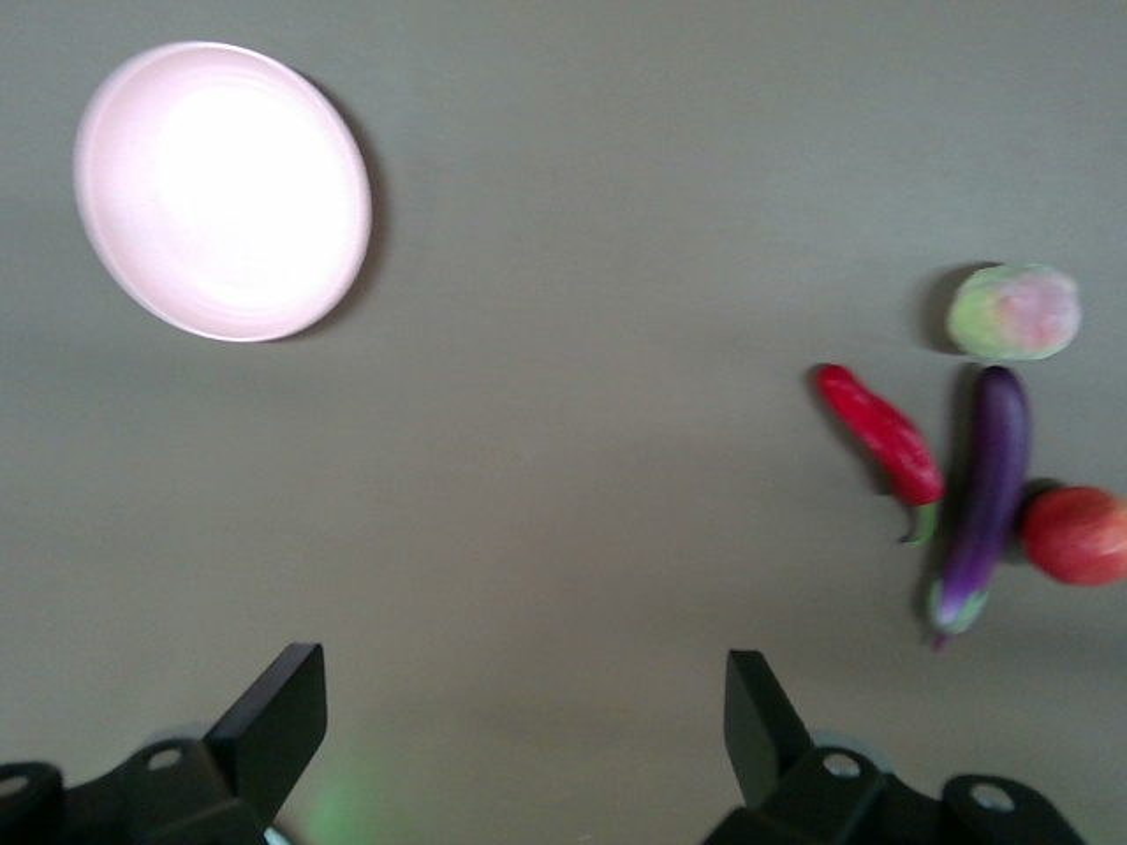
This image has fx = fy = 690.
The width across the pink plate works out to 20.0 cm.
